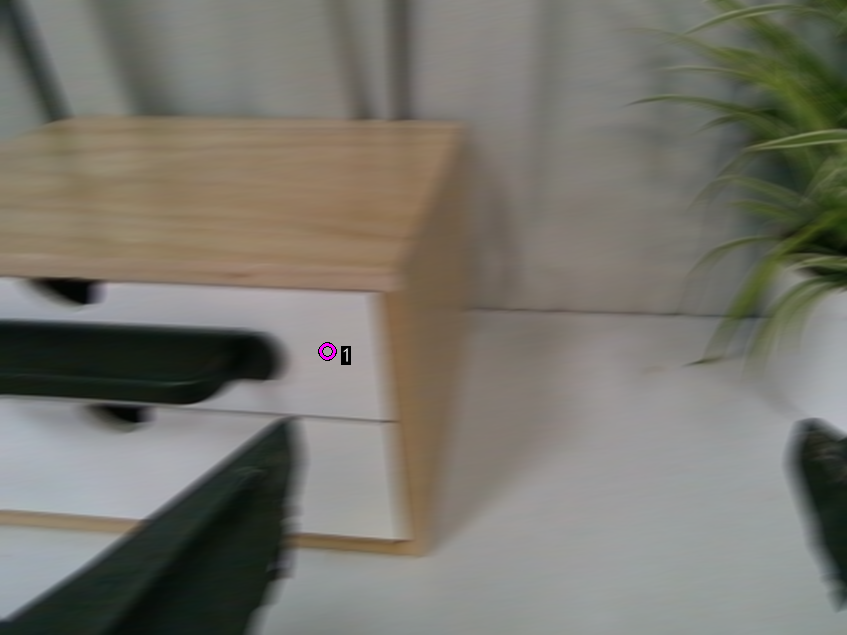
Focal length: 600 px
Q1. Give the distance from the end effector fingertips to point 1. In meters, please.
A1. 0.214 m

